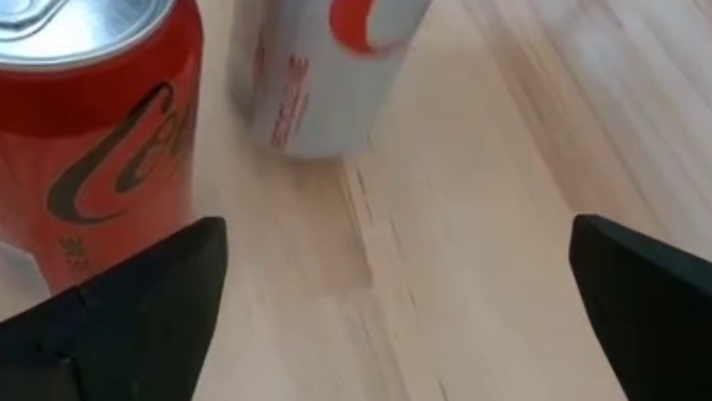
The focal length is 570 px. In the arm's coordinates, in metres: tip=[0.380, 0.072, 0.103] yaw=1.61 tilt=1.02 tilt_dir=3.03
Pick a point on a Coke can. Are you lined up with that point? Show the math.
Coke can: at (39, 21)
Going straight down, the gripper lands at: (300, 382)
Gap right in the picture ≈ -0.075 m
Gap up in the picture ≈ 0.033 m
Picture right, in the arm's axes = (cos(yaw), sin(yaw)) = (cos(1.61), sin(1.61)) = (-0.039, 0.999)
Picture up, in the arm's axes = (-sin(yaw), cos(yaw)) = (-0.999, -0.039)
Move = gap right × picture right + gap up × picture up = -0.075 × (-0.039, 0.999) + 0.033 × (-0.999, -0.039) = (-0.030, -0.076) m
Goal = tip + move = (0.380, 0.072) + (-0.030, -0.076) = (0.350, -0.004) m
Distance to move = √((-0.030)² + (-0.076)²) = 0.082 m
Lined up (within 0.02 m)? 0.082 ≥ 0.02, so no
